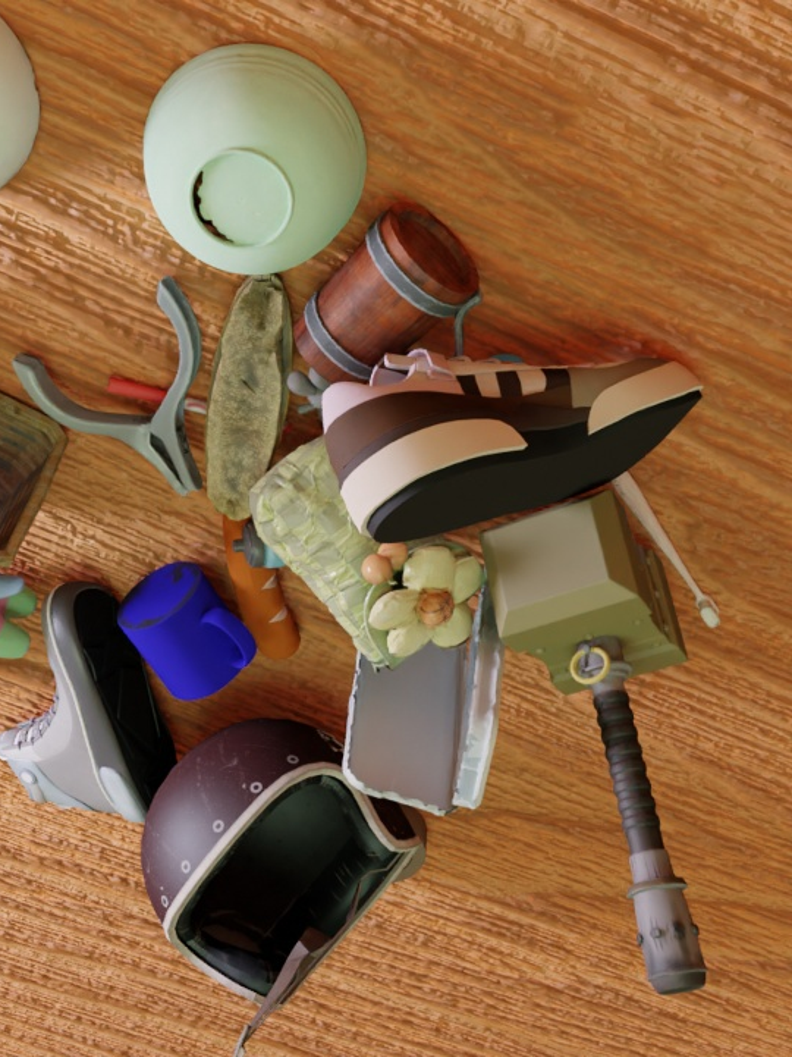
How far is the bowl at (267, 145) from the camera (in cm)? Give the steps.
Edges: (254, 43), (254, 275)
Physical span across the view: about 14.9 cm
Span in pixels = 275 - 43 = 232 px
Focal length: about 1350 px
Depth = focal length * physical span / span in pixels = 1350 * 14.9 / 232 = 86.7 cm
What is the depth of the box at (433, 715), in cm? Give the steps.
Edges: (487, 587), (466, 808)
Physical span across the view: about 16.8 cm
Span in pixels = sqrt((487 - 466)^2 + (808 - 587)^2) = 222 px
Depth = focal length * physical span / span in pixels = 1350 * 16.8 / 222 = 102.2 cm
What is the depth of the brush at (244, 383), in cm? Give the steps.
Edges: (263, 275), (233, 520)
Physical span across the view: about 17.9 cm
Span in pixels = sqrt((263 - 233)^2 + (520 - 275)^2) = 247 px
Depth = focal length * physical span / span in pixels = 1350 * 17.9 / 247 = 97.8 cm
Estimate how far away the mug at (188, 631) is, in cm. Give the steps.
Edges: (144, 577), (226, 685)
Physical span across the view: about 11.1 cm
Span in pixels = sqrt((226 - 144)^2 + (685 - 577)^2) = 136 px
Depth = focal length * physical span / span in pixels = 1350 * 11.1 / 136 = 110.2 cm
